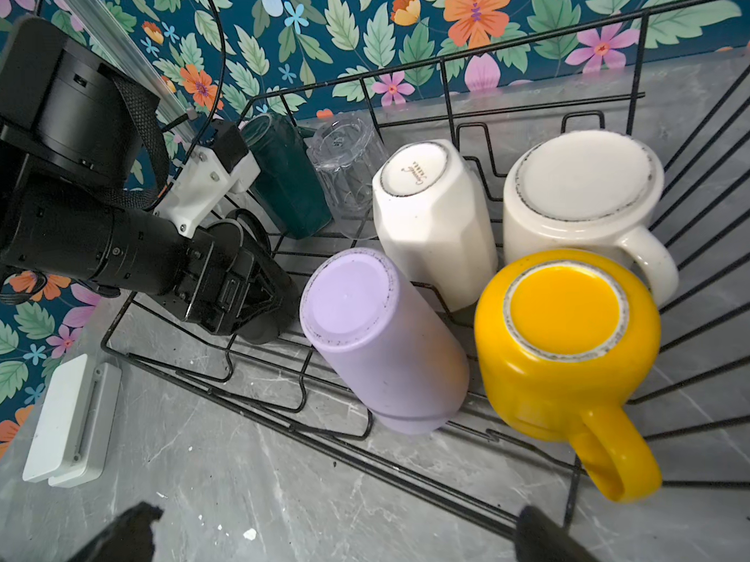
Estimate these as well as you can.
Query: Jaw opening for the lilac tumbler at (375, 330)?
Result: ~6.3 cm
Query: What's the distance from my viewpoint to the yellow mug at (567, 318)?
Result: ~17.4 cm
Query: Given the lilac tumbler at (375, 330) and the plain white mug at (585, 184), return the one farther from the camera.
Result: the plain white mug
